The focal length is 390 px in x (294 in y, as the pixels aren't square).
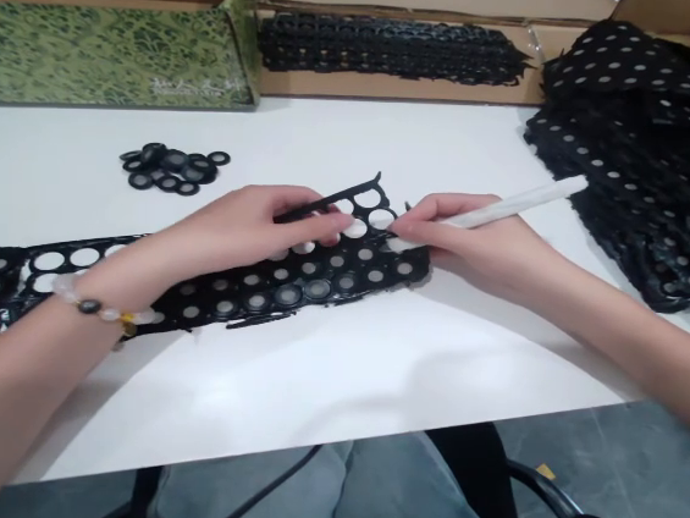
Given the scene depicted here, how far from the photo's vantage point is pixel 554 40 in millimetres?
489

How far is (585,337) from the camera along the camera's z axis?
26.4cm

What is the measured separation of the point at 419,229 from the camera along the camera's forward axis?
0.257m

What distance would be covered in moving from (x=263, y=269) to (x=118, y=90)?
0.816 feet

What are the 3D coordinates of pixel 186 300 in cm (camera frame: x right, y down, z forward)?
(-11.2, 4.0, 29.5)

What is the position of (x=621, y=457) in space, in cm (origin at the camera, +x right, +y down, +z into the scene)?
(70.3, 67.2, 91.2)

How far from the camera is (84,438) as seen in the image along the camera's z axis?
0.253 metres

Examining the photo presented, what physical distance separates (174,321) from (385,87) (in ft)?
1.202

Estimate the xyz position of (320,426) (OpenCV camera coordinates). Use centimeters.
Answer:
(-1.5, 14.6, 25.5)

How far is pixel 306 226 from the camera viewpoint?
0.259m

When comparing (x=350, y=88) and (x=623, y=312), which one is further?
(x=350, y=88)

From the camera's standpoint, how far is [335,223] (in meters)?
0.263

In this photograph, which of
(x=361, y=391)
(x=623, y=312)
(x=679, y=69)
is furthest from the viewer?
(x=679, y=69)

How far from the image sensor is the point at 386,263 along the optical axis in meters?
0.288

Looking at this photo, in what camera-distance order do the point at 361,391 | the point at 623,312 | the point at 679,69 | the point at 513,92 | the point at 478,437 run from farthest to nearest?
the point at 478,437, the point at 513,92, the point at 679,69, the point at 361,391, the point at 623,312

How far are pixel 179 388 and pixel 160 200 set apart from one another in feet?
0.646

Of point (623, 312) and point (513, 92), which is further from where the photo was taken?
point (513, 92)

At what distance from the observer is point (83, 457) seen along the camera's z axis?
248 millimetres

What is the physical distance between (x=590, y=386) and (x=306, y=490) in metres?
0.262

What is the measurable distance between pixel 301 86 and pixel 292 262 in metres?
0.258

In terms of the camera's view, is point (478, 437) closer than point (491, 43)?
No

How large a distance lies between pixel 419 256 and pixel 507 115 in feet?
0.910

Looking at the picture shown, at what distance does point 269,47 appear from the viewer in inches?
17.22
